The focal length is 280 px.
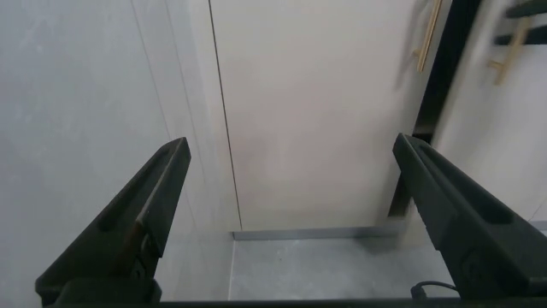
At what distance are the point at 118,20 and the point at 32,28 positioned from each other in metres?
0.095

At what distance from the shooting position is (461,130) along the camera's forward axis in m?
0.602

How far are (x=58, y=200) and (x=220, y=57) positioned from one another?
388 mm

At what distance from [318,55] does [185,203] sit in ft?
1.100

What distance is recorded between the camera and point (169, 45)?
0.355 metres

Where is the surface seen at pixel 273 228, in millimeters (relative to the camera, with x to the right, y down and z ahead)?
(2, 197, 776)

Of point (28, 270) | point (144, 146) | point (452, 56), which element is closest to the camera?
point (28, 270)

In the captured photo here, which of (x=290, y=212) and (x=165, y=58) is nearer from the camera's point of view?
(x=165, y=58)

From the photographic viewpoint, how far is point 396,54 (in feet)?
1.627

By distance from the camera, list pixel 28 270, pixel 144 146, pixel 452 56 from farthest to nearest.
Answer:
pixel 452 56 > pixel 144 146 > pixel 28 270

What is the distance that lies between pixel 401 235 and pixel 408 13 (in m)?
0.623

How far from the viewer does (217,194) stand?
616mm

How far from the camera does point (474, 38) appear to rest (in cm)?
48.2

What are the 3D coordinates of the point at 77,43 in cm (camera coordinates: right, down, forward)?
(-13.2, -7.7, 18.7)

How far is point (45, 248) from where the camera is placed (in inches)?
6.01

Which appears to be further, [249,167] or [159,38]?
[249,167]

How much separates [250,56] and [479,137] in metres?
0.529

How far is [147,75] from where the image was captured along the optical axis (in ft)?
0.950

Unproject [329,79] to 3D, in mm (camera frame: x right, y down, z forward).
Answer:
(105, -146, 522)

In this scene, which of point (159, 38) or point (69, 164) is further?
point (159, 38)

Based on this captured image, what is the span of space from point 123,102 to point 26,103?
0.097 metres

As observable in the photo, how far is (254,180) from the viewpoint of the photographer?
26.20 inches

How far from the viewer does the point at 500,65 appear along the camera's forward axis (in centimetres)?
50.7
